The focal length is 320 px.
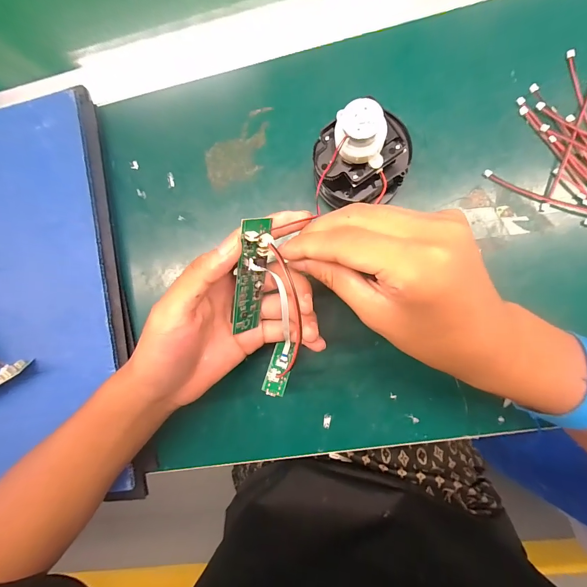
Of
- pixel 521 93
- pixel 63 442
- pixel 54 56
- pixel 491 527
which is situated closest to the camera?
pixel 63 442

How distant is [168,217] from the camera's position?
29.3cm

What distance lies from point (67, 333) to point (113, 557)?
1.279 metres

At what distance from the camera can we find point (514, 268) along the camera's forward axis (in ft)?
0.832

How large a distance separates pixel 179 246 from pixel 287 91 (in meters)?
0.166

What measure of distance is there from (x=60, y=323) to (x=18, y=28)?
109.2 centimetres

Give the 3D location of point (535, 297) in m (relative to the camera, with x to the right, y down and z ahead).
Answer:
(0.192, 0.003, 0.252)

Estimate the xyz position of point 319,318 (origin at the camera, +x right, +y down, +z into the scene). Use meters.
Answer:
(0.022, 0.021, 0.266)

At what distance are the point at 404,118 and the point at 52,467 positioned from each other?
37.5 cm

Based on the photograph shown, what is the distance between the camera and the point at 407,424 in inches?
10.36

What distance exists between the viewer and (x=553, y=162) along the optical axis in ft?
0.821

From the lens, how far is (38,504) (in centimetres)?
22.4

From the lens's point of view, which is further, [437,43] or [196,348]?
[437,43]

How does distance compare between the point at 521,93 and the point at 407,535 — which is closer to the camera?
the point at 521,93

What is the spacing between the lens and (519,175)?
0.255 metres

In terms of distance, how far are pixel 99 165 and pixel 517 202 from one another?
361mm

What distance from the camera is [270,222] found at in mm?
196

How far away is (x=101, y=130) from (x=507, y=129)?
1.158ft

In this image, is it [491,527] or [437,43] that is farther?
[491,527]

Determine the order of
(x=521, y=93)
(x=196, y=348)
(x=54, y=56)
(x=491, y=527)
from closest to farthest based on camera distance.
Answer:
1. (x=196, y=348)
2. (x=521, y=93)
3. (x=491, y=527)
4. (x=54, y=56)

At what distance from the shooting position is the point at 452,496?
36.3cm

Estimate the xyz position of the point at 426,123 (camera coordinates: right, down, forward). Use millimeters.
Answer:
(109, -140, 261)

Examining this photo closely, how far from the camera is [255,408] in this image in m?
0.278
